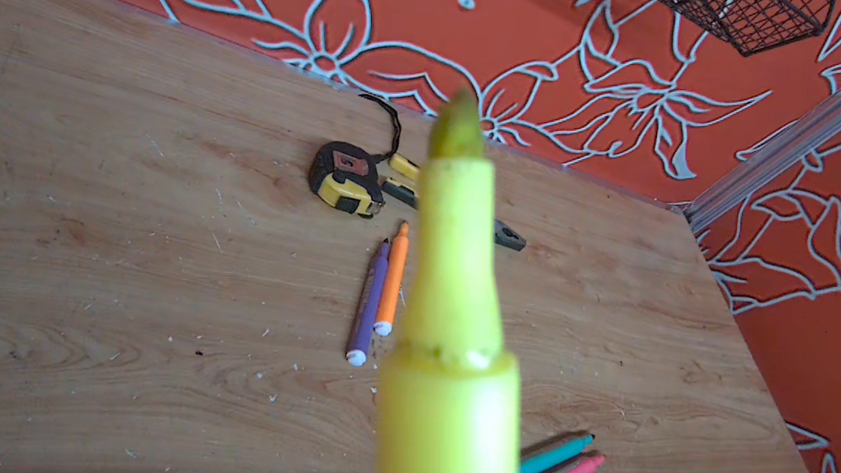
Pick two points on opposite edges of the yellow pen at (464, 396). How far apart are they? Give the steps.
True span ≈ 1.5 cm
Edges: (379, 395), (519, 397)
Span in pixels = √((519 - 379)² + (397 - 395)²) = 140 px
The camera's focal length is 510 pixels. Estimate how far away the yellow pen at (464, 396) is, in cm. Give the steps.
Depth = focal length · true span / span in pixels = 510 · 1.5 / 140 = 5.5 cm
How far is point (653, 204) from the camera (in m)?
0.857
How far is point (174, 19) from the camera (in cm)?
53.3
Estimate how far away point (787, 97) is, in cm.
73.7
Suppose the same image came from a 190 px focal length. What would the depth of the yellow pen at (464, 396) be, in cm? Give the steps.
Depth = focal length · true span / span in pixels = 190 · 1.5 / 140 = 2.0 cm
